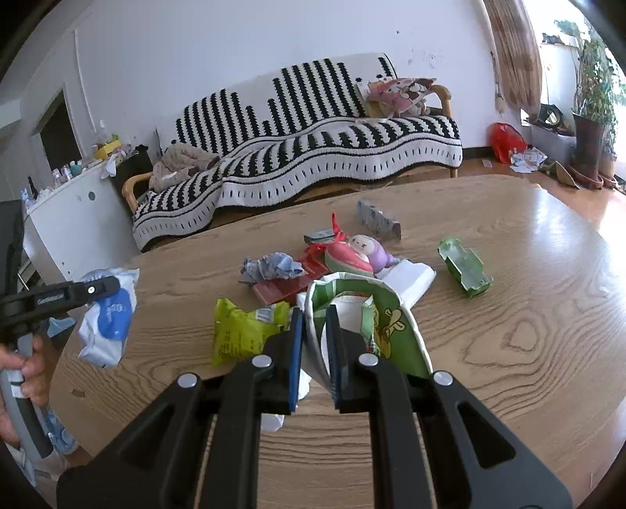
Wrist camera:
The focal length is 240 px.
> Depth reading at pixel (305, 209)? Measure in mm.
The camera is 479 mm from pixel (305, 209).
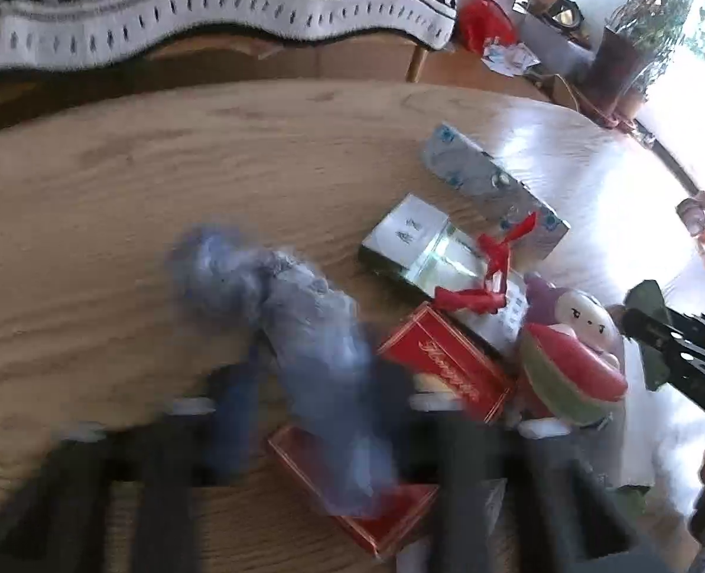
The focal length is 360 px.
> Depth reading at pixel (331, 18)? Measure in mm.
The camera is 613 mm from pixel (331, 18).
